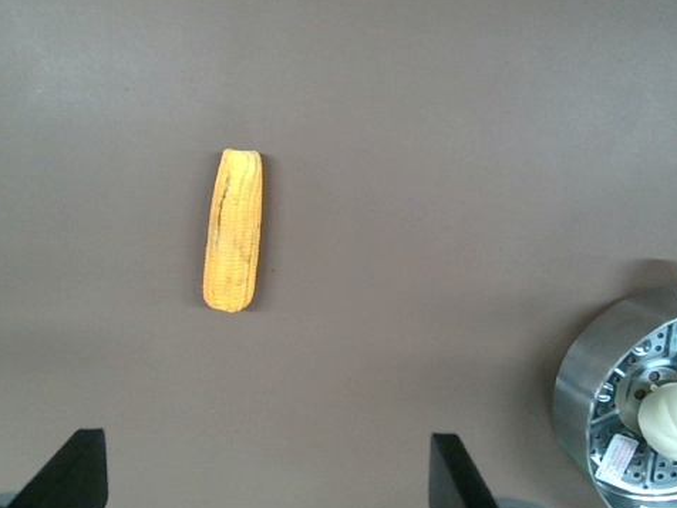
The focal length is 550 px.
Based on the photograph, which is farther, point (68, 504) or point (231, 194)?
point (231, 194)

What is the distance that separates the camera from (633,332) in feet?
1.694

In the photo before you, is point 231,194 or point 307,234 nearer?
point 231,194

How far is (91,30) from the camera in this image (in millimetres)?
512

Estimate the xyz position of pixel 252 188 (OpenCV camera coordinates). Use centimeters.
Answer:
(-8.0, -6.1, 50.8)

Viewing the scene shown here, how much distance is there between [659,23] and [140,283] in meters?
0.568

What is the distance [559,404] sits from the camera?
0.571 meters

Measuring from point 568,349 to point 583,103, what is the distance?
0.249m

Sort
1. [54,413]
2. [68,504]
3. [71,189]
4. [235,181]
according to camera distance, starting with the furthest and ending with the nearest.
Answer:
[54,413] → [71,189] → [235,181] → [68,504]

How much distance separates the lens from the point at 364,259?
56.0cm

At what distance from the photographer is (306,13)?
0.518 metres

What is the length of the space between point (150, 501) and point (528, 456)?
0.415 metres

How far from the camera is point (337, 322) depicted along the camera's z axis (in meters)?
0.570

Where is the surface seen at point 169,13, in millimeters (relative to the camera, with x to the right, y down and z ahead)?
(-161, -230, 512)

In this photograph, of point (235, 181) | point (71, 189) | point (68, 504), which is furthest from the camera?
point (71, 189)

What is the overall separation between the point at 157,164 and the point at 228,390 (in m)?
0.245

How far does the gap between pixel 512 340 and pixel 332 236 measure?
216 mm

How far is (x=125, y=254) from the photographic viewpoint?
549mm

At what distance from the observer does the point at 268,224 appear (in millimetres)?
550

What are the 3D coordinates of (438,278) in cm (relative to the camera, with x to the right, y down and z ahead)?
(10.1, 2.4, 56.6)

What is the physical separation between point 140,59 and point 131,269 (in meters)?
0.208

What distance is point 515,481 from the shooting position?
23.91 inches

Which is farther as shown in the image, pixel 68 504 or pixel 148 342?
pixel 148 342
